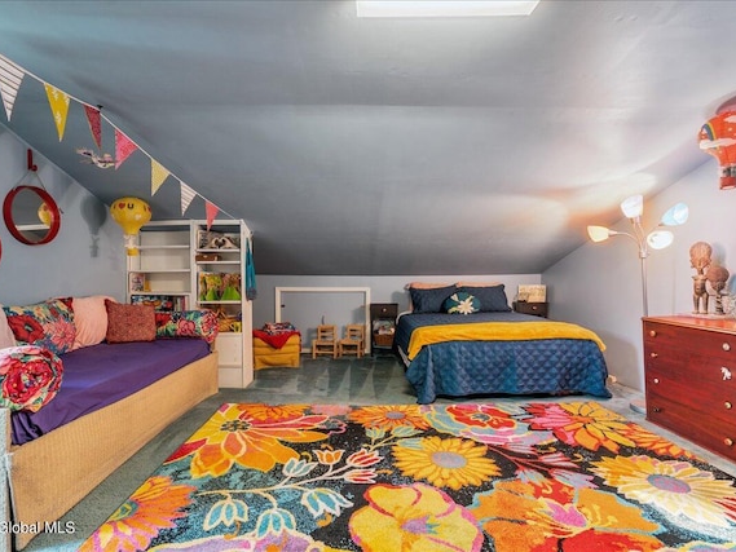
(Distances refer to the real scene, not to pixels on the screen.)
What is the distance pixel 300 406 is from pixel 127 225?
2170mm

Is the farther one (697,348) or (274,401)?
(274,401)

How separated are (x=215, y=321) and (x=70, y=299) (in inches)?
41.1

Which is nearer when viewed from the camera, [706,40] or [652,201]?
[706,40]

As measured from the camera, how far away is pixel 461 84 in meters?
1.86

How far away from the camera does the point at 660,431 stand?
92.6 inches

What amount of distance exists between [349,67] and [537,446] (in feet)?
7.72

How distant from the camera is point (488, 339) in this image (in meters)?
2.96

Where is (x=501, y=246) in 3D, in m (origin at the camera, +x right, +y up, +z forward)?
(1.52, 0.34, 4.03)

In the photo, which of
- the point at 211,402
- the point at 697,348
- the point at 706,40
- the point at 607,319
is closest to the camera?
the point at 706,40

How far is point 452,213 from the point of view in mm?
3361

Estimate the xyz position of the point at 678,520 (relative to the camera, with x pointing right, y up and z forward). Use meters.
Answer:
(1.29, -1.02, 1.49)

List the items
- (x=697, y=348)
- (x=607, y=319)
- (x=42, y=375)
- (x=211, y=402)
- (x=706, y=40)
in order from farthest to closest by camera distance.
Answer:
(x=607, y=319), (x=211, y=402), (x=697, y=348), (x=706, y=40), (x=42, y=375)

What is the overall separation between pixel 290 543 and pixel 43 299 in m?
2.61

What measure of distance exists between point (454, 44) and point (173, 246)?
3078 millimetres

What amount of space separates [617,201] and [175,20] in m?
3.53

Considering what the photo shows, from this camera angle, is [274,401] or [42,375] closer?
[42,375]

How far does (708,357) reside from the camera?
2.08 m

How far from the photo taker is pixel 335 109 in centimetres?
206

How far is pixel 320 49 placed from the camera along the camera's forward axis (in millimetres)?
1590

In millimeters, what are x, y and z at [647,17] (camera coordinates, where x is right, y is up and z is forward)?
(1153, 1070, 1475)

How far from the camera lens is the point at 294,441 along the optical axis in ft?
6.99

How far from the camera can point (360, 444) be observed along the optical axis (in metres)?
2.11
